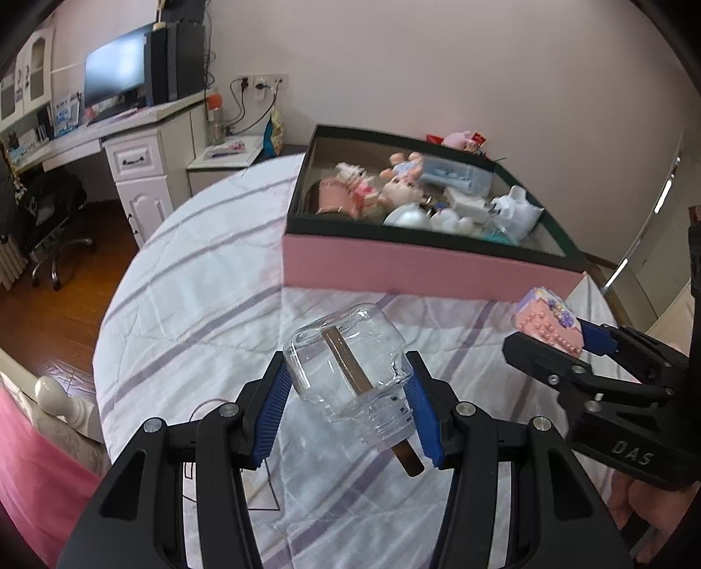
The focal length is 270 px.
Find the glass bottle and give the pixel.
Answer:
(346, 368)

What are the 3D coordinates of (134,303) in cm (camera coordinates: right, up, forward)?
(-15.7, -1.2, 15.7)

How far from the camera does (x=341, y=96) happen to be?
106.9 centimetres

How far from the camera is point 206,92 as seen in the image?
896mm

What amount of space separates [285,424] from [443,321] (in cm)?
13.0

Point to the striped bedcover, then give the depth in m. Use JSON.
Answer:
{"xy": [197, 280], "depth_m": 0.180}

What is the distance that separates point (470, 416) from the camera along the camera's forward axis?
7.0 centimetres

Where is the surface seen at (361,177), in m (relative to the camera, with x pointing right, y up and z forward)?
(0.016, 0.104, 0.237)

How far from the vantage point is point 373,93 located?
1.055m

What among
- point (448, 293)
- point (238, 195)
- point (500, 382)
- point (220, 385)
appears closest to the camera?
point (220, 385)

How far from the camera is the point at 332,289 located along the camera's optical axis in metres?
0.196

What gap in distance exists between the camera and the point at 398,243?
169mm

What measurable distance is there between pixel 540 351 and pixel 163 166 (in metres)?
1.122

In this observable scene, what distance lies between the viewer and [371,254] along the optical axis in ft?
0.571

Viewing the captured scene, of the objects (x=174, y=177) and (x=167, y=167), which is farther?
(x=174, y=177)

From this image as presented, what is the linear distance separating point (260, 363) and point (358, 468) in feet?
0.265

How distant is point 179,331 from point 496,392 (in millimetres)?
214

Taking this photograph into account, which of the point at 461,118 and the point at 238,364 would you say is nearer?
the point at 238,364

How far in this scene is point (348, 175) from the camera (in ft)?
0.772
